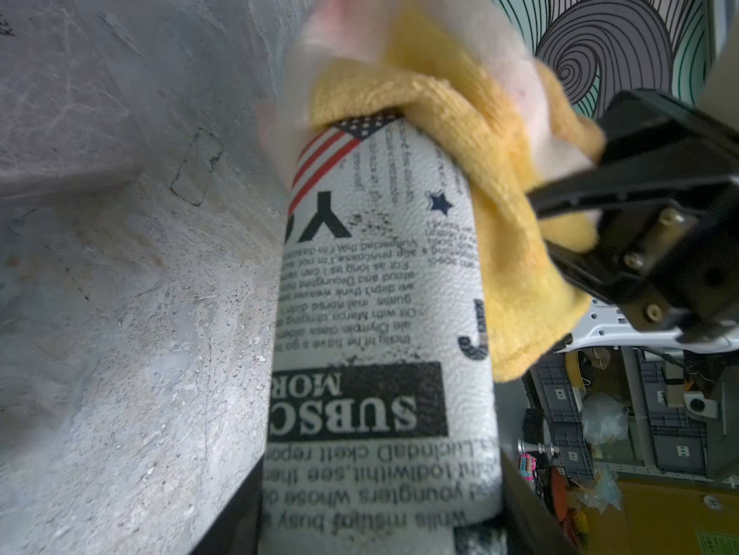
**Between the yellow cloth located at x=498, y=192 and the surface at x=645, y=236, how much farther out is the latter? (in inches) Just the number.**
1.3

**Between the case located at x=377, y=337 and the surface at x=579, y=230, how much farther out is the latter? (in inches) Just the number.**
1.7

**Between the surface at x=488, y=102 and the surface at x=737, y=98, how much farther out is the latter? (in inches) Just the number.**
1.2

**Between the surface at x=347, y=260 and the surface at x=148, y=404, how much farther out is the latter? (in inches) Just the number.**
3.3

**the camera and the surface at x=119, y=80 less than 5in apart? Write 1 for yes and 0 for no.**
0

